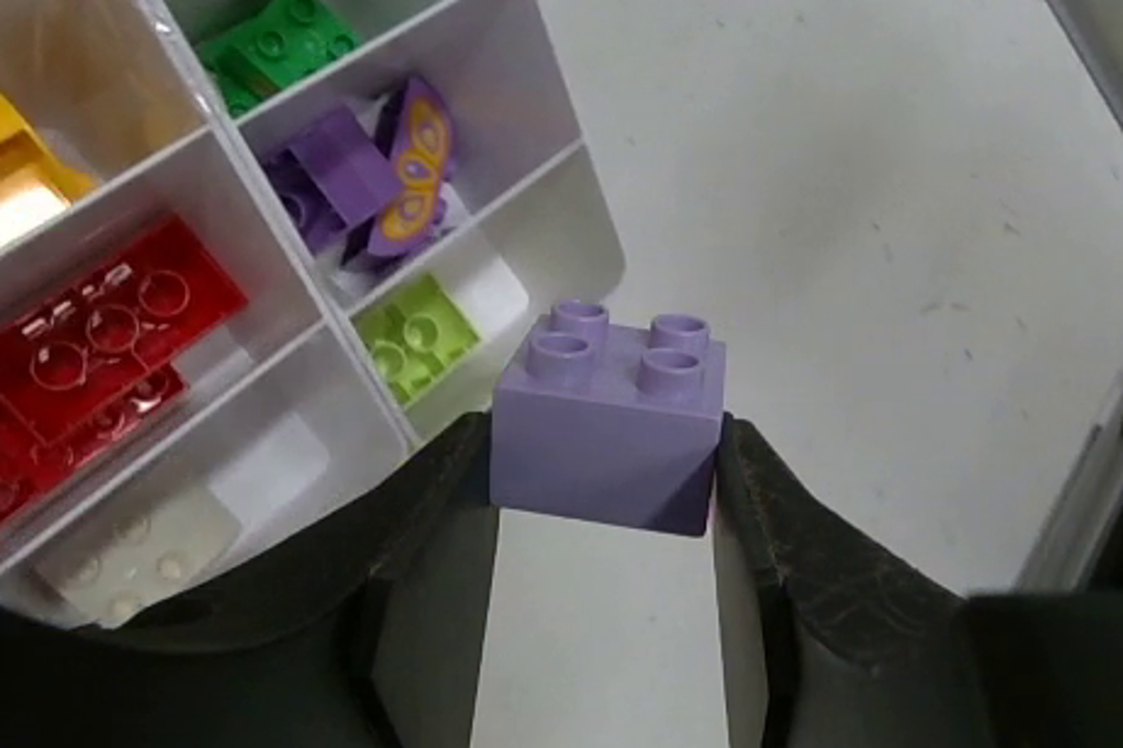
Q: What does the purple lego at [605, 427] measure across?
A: My estimate is 3.1 centimetres.
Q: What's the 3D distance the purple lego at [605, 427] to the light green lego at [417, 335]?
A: About 20.5 centimetres apart.
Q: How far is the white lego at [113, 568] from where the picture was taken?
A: Approximately 26.7 centimetres.
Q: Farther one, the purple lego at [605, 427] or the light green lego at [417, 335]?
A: The light green lego is farther.
